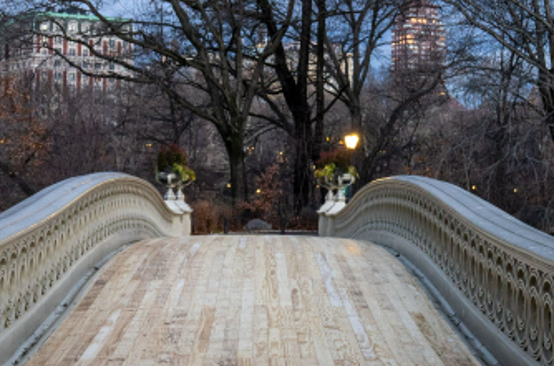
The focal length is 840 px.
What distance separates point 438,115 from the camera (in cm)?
3627

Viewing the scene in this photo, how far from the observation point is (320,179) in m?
22.5

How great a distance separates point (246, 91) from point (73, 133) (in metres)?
7.95

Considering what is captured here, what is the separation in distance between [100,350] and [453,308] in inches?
138

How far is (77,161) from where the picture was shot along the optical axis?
31.1m

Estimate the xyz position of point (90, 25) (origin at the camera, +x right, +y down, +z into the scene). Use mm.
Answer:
(-5719, -4830, 25320)

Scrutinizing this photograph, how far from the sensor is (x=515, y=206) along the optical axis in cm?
2779

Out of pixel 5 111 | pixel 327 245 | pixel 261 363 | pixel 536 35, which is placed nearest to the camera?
pixel 261 363

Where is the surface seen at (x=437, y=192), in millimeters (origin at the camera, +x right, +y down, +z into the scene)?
(1820, 107, 9575)

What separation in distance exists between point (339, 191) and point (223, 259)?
1146cm

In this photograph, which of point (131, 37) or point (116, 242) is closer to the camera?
point (116, 242)

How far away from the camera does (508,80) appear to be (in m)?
17.1

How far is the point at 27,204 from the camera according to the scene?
8.41 meters

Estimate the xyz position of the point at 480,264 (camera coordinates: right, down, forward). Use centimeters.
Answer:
(181, 72, 754)

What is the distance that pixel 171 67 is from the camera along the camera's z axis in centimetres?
2630

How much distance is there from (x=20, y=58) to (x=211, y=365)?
19236mm

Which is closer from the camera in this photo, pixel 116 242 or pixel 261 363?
pixel 261 363

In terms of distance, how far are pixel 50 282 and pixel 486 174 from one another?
12.6 meters

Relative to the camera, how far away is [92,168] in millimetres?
31649

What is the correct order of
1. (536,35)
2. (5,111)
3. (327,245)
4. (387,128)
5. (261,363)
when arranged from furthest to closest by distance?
(387,128) → (5,111) → (536,35) → (327,245) → (261,363)

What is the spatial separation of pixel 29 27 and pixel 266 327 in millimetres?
17590

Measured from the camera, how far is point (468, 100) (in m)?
19.2

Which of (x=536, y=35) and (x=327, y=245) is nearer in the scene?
(x=327, y=245)
